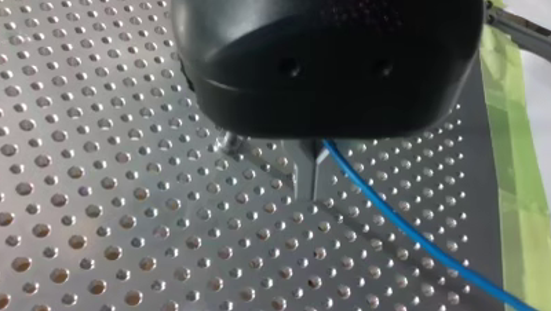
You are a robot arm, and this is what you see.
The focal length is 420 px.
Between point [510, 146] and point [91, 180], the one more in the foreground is point [91, 180].
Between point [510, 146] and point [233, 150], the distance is 266 millimetres.
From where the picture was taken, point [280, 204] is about 286 millimetres away.
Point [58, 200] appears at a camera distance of 249 millimetres.
